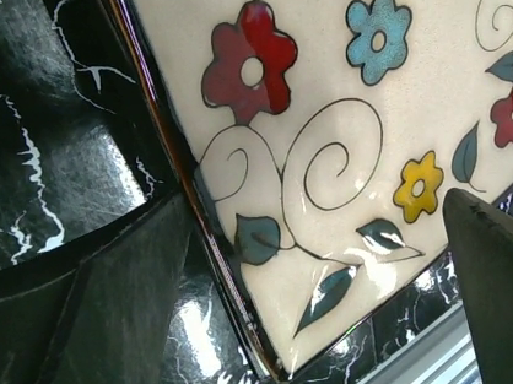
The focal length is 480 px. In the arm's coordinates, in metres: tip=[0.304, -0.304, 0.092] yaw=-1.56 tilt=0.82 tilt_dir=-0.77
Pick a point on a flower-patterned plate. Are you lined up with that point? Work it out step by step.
Flower-patterned plate: at (335, 14)
Spot straight below the gripper: (279, 174)
Gap right in the image ≈ 0.024 m
Gap up in the image ≈ 0.055 m
Image right, in the arm's axes = (cos(yaw), sin(yaw)) = (cos(-1.56), sin(-1.56)) = (0.011, -1.000)
Image up, in the arm's axes = (-sin(yaw), cos(yaw)) = (1.000, 0.011)
Move = gap right · image right + gap up · image up = 0.024 · (0.011, -1.000) + 0.055 · (1.000, 0.011) = (0.055, -0.023) m
Target = tip + move = (0.304, -0.304) + (0.055, -0.023) = (0.359, -0.327) m
Distance to move = √(0.055² + (-0.023)²) = 0.060 m
Lined up (within 0.02 m)? 0.060 ≥ 0.02, so no
